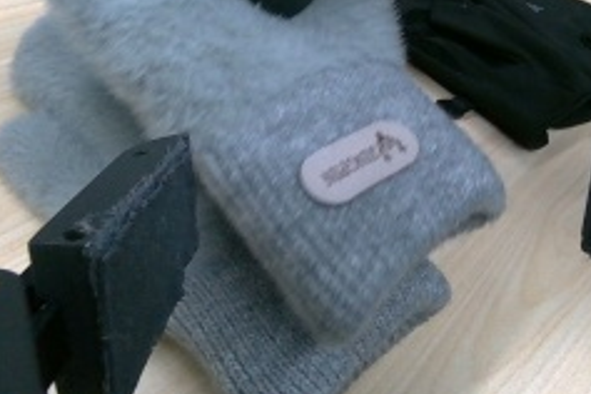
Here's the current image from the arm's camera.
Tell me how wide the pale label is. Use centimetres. It's about 1.5 centimeters across.
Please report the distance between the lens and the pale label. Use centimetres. Around 14.2 centimeters.
